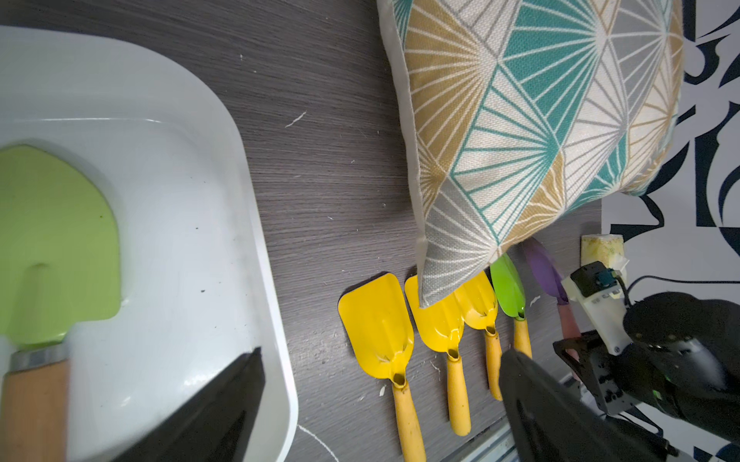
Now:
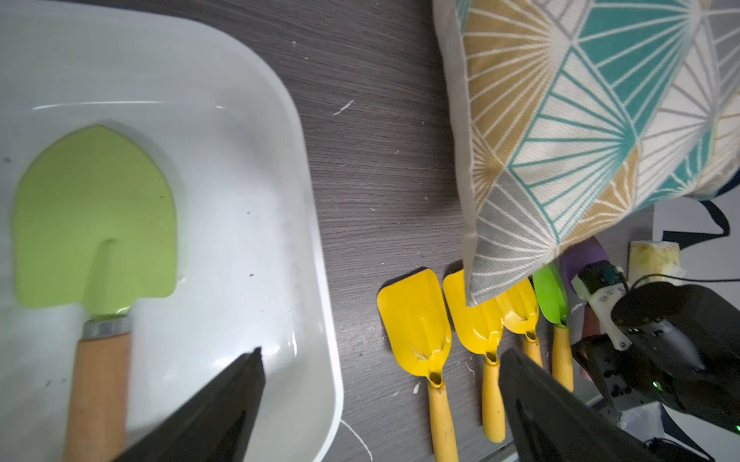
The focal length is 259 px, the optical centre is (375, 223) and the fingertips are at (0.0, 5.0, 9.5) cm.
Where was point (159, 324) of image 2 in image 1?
[100, 348]
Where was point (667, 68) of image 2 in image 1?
[580, 84]
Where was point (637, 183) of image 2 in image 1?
[565, 185]
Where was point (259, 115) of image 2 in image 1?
[203, 129]
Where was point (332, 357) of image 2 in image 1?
[285, 367]
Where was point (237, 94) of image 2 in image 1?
[178, 109]
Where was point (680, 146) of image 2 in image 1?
[599, 152]
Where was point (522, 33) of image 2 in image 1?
[454, 51]
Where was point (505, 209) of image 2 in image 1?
[449, 214]
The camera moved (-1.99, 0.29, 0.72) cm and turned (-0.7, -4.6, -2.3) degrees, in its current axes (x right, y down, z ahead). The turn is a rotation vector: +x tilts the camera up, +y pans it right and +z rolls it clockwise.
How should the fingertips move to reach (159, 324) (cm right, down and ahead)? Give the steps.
In image 1: (100, 348)
Lens distortion: small
Corrected for the turn = (100, 348) rotated by (0.7, 4.6, 2.3) degrees = (138, 325)
Shift in x = 138 - 159 = -21 px
Pixels from centre = 138 - 375 = -237 px
Depth = (focal length · move right - pixels from centre · move ahead) / shift = (259 · (-1.99) - (-237) · 0.72) / (-21) = (-515.41 - (-170.64)) / (-21) = -344.77 / (-21) = 16.4 cm
Right of the camera ≈ -13.7 cm
Down from the camera ≈ 6.0 cm
Offset = (right, down, depth) - fingertips = (-13.7, 6.0, 16.4) - (0.0, 5.0, 9.5) = (-13.7, 1.0, 6.9) cm
If I closed now, would that point be between the fingertips? no
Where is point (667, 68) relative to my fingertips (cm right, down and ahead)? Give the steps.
In image 1: (580, 84)
Lens distortion: small
Corrected for the turn = (580, 84) rotated by (0.7, 4.6, 2.3) degrees = (624, 79)
Shift in x = 624 - 667 = -43 px
Pixels from centre = 624 - 375 = 249 px
Depth = (focal length · move right - pixels from centre · move ahead) / shift = (259 · (-1.99) - 249 · 0.72) / (-43) = (-515.41 - 179.28) / (-43) = -694.69 / (-43) = 16.2 cm
Right of the camera ≈ 18.4 cm
Down from the camera ≈ -9.2 cm
Offset = (right, down, depth) - fingertips = (18.4, -9.2, 16.2) - (0.0, 5.0, 9.5) = (18.4, -14.2, 6.7) cm
If I closed now, would that point be between the fingertips? no
